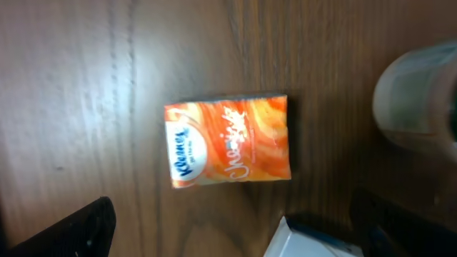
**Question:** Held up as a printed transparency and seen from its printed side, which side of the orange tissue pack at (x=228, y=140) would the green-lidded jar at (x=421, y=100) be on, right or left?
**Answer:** right

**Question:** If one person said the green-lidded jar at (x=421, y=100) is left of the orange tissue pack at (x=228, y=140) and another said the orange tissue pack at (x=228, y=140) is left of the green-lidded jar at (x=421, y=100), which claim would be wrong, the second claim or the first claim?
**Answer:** the first claim

